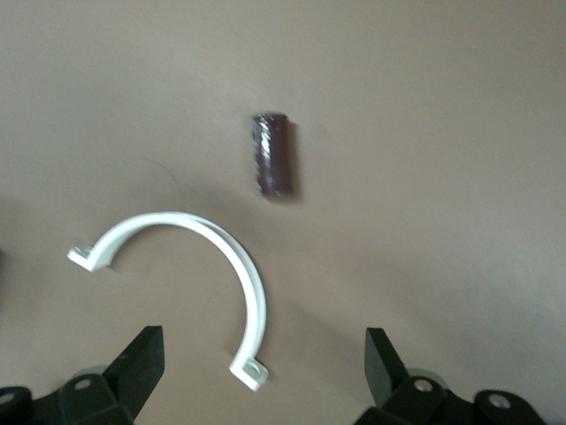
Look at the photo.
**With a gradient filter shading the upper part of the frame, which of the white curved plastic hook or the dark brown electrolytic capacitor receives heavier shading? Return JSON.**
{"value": "the dark brown electrolytic capacitor"}

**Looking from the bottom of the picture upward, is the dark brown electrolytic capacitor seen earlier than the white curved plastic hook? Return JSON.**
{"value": "no"}

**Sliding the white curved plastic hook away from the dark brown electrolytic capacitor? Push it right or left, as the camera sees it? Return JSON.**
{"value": "left"}

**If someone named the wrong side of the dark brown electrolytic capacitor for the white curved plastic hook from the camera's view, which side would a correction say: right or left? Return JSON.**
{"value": "left"}

